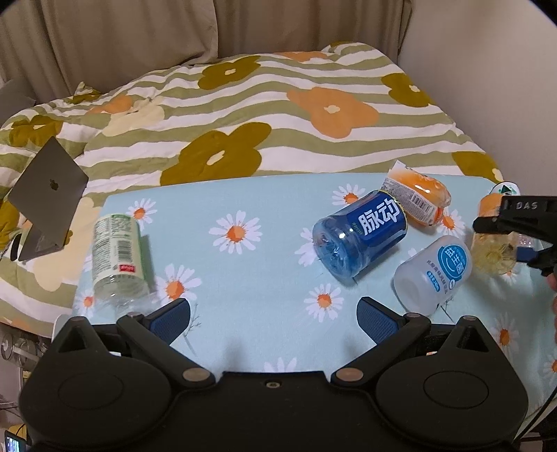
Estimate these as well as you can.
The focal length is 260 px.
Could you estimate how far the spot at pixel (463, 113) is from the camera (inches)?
around 29.3 inches
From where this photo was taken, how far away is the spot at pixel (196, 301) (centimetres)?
around 26.3 centimetres
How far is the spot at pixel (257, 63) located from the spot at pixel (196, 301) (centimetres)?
around 96.4 centimetres
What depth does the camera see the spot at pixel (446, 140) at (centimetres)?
around 58.0 centimetres
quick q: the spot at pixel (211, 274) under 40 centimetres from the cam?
yep
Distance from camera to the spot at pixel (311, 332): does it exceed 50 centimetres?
nope
